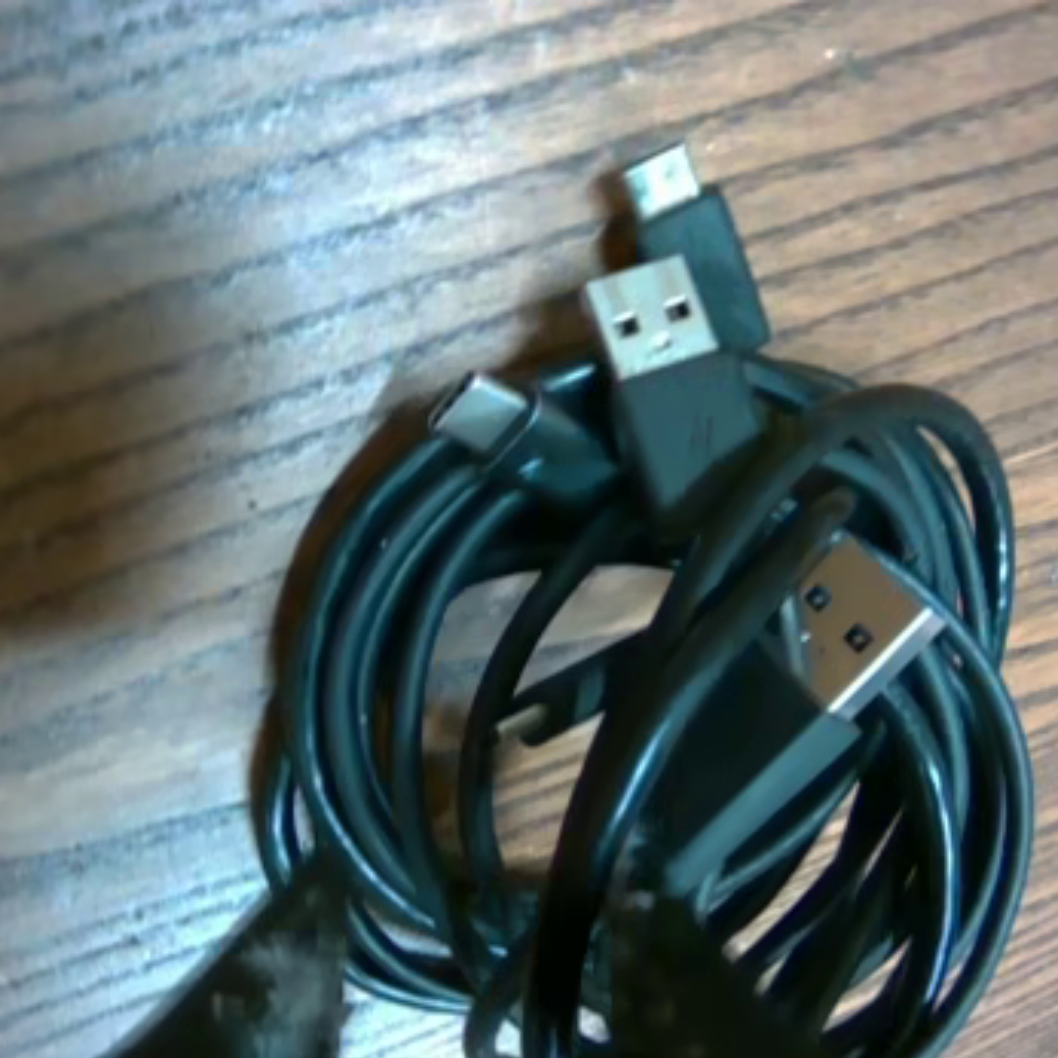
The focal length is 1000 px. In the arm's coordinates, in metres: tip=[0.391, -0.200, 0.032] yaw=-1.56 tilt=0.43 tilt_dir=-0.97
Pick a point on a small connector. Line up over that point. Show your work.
Small connector: at (506, 423)
Where the gripper would land: (396, 774)
Gap right in the image ≈ 0.012 m
Gap up in the image ≈ 0.043 m
Image right, in the arm's axes = (cos(yaw), sin(yaw)) = (cos(-1.56), sin(-1.56)) = (0.011, -1.000)
Image up, in the arm's axes = (-sin(yaw), cos(yaw)) = (1.000, 0.011)
Move = gap right * image right + gap up * image up = 0.012 * (0.011, -1.000) + 0.043 * (1.000, 0.011) = (0.043, -0.012) m
Target = tip + move = (0.391, -0.200) + (0.043, -0.012) = (0.434, -0.212) m
Distance to move = sqrt(0.043^2 + (-0.012)^2) = 0.045 m
Lined up before the move (within 0.02 m)? 0.045 >= 0.02, so no
